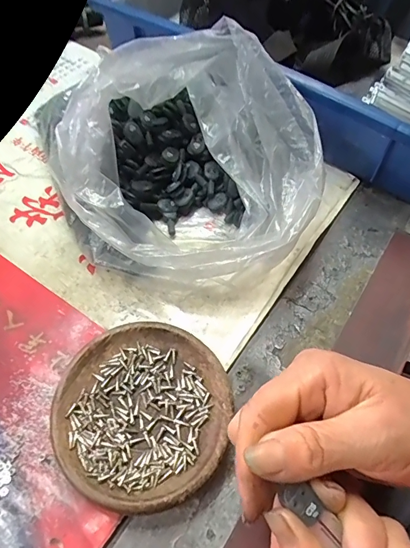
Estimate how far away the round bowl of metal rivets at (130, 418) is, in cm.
26.5
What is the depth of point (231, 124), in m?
0.272
